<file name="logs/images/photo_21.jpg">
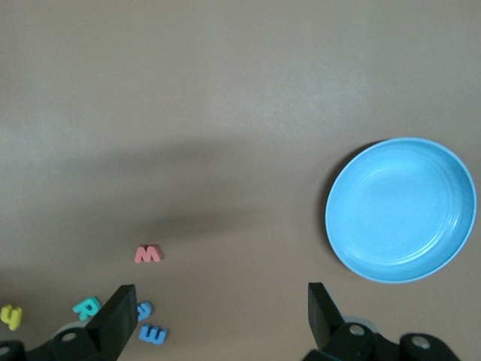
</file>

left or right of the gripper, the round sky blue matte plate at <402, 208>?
Right
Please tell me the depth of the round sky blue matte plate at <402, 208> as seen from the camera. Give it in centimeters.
40.2 cm
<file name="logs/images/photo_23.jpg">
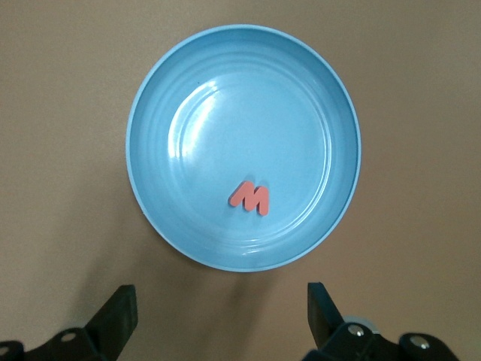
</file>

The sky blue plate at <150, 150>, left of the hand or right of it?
Left
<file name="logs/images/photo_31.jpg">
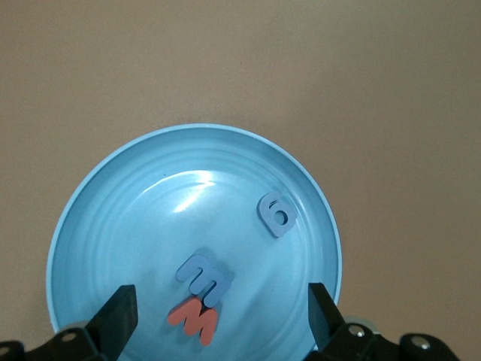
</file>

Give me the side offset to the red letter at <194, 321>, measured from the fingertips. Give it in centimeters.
2.3 cm to the left
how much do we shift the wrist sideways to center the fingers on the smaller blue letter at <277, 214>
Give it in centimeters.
4.0 cm to the right
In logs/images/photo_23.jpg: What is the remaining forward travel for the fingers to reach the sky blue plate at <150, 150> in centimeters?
7.5 cm
